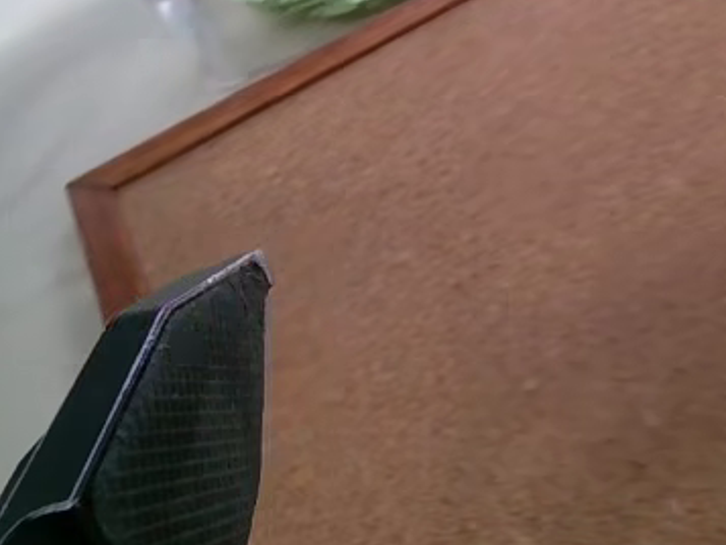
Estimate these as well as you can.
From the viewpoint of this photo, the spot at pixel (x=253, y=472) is 0.091 m away.
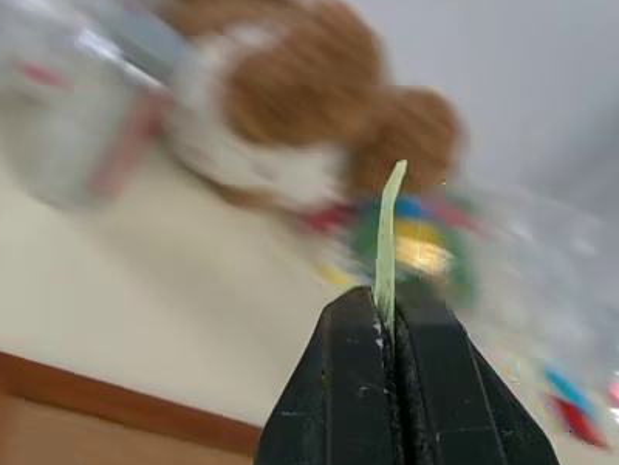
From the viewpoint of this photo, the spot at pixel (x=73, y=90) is 0.321 m away.
